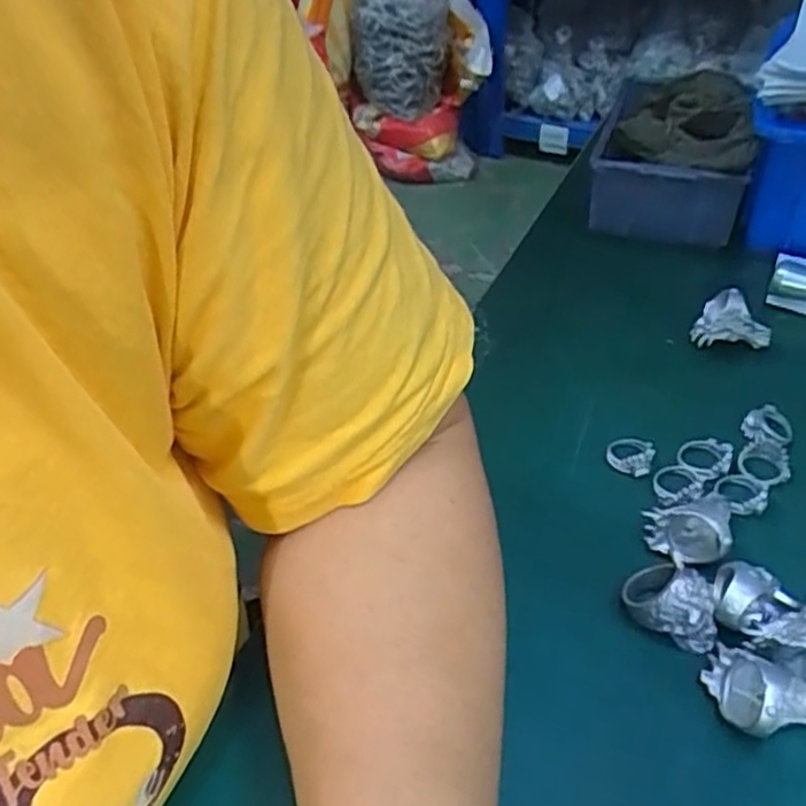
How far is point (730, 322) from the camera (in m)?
0.395
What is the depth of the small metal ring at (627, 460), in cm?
35.6
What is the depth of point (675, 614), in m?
0.275
